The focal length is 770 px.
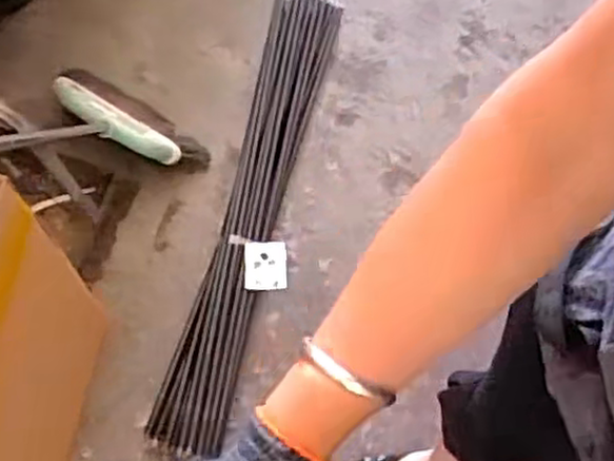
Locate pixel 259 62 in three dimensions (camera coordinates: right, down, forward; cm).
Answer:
(-9.5, -32.8, 150.2)

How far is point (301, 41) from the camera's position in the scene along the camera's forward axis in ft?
5.00

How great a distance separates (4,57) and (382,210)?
2.481ft

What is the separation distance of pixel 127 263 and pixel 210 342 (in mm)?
216

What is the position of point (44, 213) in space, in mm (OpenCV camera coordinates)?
(-471, -30, 1348)

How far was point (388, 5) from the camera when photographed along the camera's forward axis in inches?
61.53

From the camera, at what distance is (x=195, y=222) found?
1.40 m

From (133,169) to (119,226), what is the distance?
107 mm

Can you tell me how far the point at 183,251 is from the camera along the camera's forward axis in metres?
1.37

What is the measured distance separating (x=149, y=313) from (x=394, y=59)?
27.08 inches

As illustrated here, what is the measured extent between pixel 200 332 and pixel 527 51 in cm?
82.8

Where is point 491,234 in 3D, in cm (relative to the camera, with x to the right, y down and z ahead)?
(8.9, 0.2, 38.3)

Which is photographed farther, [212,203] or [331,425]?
[212,203]

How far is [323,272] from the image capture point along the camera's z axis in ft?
4.44

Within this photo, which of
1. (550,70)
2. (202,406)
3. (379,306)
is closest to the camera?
(550,70)

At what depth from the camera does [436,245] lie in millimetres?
387

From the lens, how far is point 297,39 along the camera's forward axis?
4.998 feet

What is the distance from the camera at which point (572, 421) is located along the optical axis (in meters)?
0.47

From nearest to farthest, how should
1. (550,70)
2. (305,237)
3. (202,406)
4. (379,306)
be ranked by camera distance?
(550,70), (379,306), (202,406), (305,237)

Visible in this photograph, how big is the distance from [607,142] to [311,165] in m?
1.09

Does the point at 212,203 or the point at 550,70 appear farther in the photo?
the point at 212,203

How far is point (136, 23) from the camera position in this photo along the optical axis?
1.53 meters

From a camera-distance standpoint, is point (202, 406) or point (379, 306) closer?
point (379, 306)
